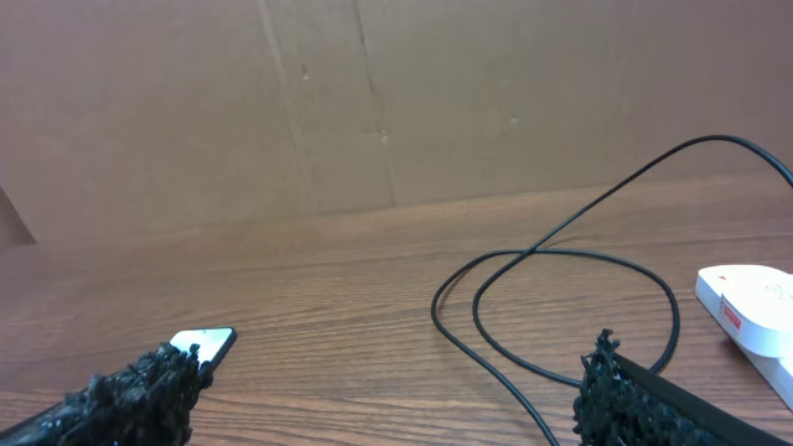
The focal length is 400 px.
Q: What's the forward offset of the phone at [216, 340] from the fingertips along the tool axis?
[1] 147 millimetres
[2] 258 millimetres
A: 2
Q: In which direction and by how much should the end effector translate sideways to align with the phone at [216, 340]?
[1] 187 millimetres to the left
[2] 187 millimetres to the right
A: 1
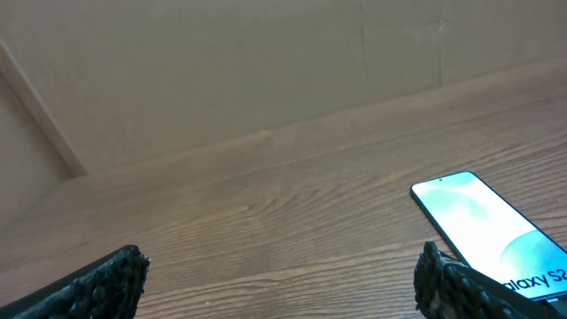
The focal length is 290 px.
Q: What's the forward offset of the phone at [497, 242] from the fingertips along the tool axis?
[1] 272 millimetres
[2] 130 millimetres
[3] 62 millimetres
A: 2
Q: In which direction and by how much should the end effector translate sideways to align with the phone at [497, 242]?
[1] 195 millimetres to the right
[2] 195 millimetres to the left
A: 1
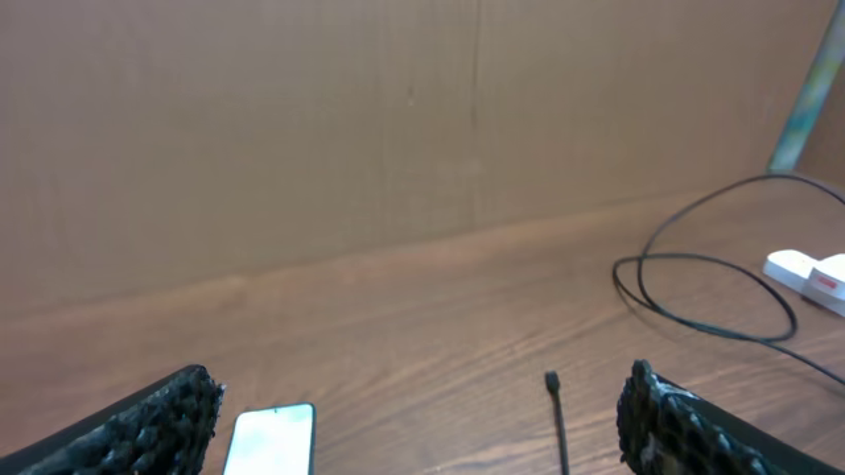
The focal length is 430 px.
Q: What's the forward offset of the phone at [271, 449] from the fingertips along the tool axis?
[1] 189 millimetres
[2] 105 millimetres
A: 1
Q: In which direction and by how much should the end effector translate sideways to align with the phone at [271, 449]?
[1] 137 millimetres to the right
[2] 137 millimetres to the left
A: 2
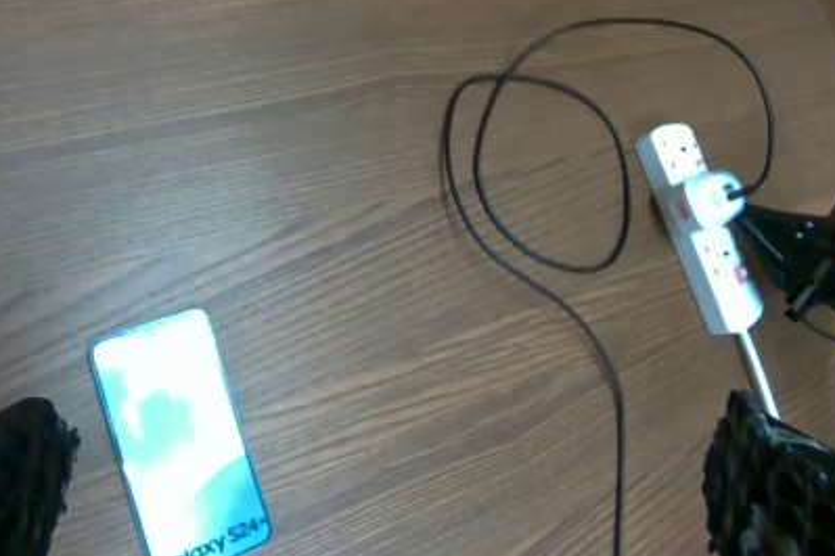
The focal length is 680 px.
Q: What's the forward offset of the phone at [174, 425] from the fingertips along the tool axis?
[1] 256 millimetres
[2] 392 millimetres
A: 1
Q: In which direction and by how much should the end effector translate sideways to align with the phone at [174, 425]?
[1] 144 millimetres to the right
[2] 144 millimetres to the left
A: 2
